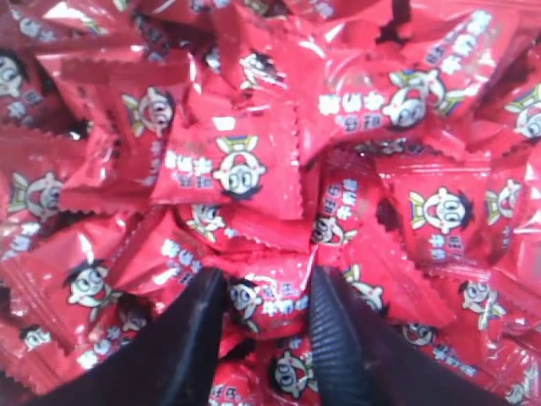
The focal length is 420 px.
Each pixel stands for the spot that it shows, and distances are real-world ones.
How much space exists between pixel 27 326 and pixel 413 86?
12.7 centimetres

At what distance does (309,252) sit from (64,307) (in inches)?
2.60

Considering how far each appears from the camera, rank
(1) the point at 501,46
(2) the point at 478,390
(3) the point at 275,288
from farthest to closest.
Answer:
(3) the point at 275,288, (1) the point at 501,46, (2) the point at 478,390

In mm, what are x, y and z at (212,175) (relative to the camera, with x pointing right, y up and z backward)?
(-14, 2, -103)

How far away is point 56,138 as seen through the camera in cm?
10.9

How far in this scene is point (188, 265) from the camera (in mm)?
118

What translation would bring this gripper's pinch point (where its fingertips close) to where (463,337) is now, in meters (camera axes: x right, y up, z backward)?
(0.059, -0.014, -0.007)

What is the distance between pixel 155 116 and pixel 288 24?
0.04 metres

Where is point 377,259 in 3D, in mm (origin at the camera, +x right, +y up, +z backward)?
(29, -20, -111)

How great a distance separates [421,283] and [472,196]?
0.089ft

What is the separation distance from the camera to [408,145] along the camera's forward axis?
108 mm

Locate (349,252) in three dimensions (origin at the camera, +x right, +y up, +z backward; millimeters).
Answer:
(22, -18, -113)

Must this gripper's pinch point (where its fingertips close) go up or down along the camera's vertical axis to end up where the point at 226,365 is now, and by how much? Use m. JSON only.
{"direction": "down", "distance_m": 0.022}

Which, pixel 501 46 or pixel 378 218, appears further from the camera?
pixel 378 218

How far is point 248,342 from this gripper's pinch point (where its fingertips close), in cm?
1.6

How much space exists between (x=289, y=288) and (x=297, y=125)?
0.141ft

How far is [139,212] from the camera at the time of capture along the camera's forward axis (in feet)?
0.38

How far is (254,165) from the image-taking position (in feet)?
0.34

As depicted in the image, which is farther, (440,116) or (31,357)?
(31,357)

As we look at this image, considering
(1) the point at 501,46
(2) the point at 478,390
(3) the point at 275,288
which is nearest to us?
(2) the point at 478,390

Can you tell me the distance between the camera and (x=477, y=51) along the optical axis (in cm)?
9.3

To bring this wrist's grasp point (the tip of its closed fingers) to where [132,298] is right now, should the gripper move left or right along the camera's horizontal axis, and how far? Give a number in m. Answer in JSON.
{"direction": "left", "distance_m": 0.040}

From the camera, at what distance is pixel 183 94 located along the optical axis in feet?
0.37

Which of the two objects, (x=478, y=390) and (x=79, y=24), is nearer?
(x=478, y=390)

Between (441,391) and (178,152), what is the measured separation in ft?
0.24

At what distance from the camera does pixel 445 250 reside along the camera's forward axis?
4.57 inches

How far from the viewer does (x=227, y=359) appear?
0.13 metres
